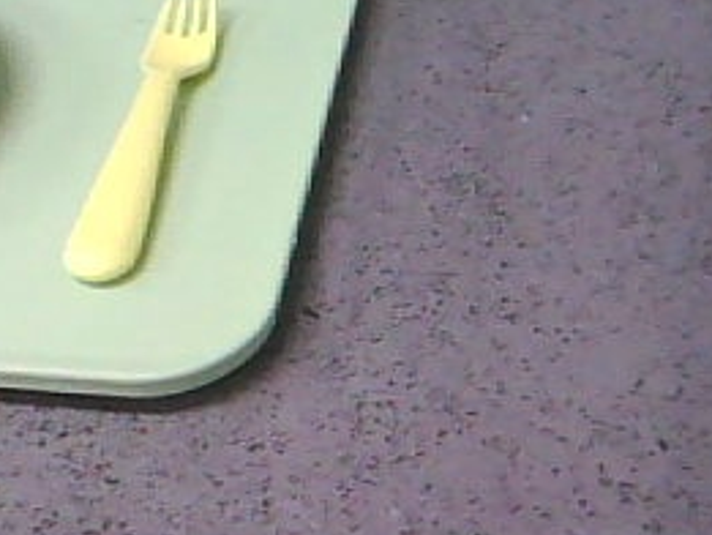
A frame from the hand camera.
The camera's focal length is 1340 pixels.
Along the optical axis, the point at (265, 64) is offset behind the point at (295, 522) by 15.8cm.
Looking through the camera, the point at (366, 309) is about 37.5cm away.
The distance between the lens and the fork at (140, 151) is 42.3cm.
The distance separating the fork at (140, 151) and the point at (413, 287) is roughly 10.3cm.
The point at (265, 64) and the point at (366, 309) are 13.5cm apart.
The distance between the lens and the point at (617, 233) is 39.8cm.
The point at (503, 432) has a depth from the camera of 33.8cm.
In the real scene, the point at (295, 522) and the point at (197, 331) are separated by 7.2cm, point to point.
